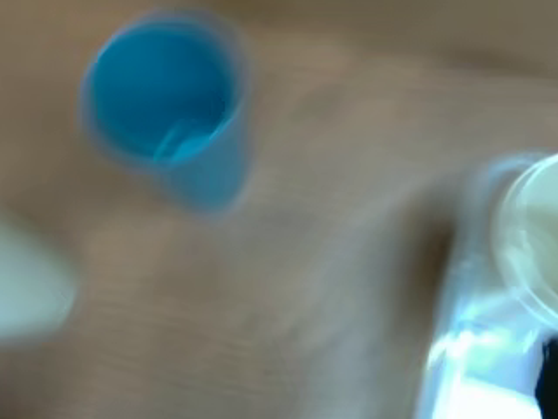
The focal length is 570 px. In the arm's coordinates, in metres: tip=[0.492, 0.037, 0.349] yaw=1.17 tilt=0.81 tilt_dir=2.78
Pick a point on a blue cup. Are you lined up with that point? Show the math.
Blue cup: pixel (163, 95)
Going straight down, the gripper lands at: (282, 365)
Gap right in the picture ≈ -0.084 m
Gap up in the picture ≈ 0.181 m
Picture right, in the arm's axes = (cos(yaw), sin(yaw)) = (cos(1.17), sin(1.17)) = (0.390, 0.921)
Picture up, in the arm's axes = (-sin(yaw), cos(yaw)) = (-0.921, 0.390)
Move = gap right × picture right + gap up × picture up = -0.084 × (0.390, 0.921) + 0.181 × (-0.921, 0.390) = (-0.199, -0.007) m
Target = tip + move = (0.492, 0.037) + (-0.199, -0.007) = (0.293, 0.030) m
Length of the move = √((-0.199)² + (-0.007)²) = 0.199 m
Lined up (within 0.02 m)? 0.199 ≥ 0.02, so no
